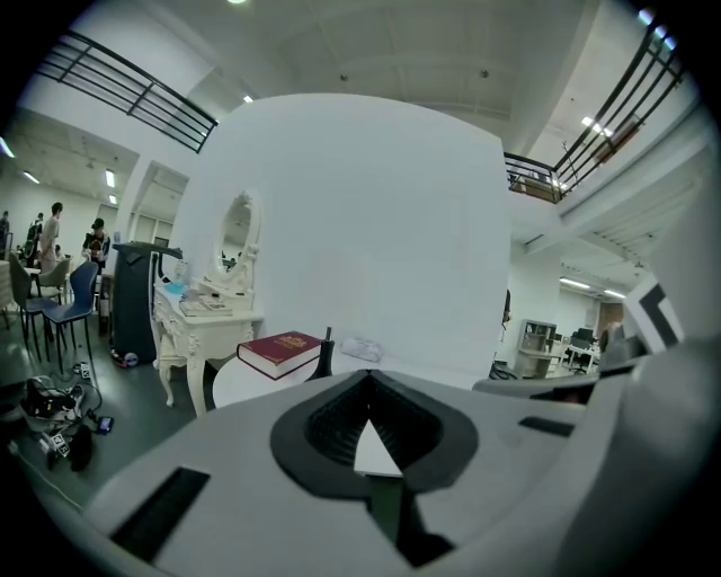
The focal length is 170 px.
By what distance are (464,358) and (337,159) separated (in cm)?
128.4

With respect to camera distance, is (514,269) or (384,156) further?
(514,269)

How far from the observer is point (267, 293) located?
0.987m

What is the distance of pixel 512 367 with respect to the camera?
2669mm

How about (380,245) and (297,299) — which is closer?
(380,245)

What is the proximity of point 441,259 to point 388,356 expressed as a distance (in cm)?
49.1

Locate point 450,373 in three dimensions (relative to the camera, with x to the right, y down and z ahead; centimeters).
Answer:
(35.6, 35.1, 61.7)

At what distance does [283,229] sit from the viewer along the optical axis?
0.970m

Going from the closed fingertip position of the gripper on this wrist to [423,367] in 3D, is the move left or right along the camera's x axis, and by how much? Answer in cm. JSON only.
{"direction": "right", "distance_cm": 23.9}

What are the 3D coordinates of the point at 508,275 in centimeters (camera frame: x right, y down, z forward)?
(65.3, -5.8, 63.2)

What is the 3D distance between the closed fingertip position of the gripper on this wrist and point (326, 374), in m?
0.360

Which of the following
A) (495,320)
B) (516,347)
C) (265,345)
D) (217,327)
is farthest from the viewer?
(516,347)

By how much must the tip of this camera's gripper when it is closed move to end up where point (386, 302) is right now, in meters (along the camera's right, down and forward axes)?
(0.098, 0.011, 0.650)

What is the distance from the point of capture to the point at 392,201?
787mm

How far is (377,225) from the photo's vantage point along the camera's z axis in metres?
0.798

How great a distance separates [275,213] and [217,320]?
739 mm

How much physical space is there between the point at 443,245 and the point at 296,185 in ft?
3.142

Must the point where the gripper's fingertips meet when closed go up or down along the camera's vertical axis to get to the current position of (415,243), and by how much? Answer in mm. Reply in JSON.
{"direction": "up", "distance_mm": 255}

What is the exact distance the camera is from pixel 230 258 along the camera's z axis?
1195 mm

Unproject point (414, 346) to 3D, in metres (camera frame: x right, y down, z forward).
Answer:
(0.222, 0.256, 0.713)

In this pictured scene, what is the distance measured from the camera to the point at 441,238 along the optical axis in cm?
71.6

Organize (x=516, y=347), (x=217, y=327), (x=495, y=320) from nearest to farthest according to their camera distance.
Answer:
(x=495, y=320) < (x=217, y=327) < (x=516, y=347)

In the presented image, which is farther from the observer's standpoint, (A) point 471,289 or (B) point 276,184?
(B) point 276,184

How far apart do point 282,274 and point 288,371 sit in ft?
2.137

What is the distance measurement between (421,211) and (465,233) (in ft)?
0.749

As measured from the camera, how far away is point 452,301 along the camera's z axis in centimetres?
68.6

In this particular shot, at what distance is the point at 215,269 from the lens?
1.142m
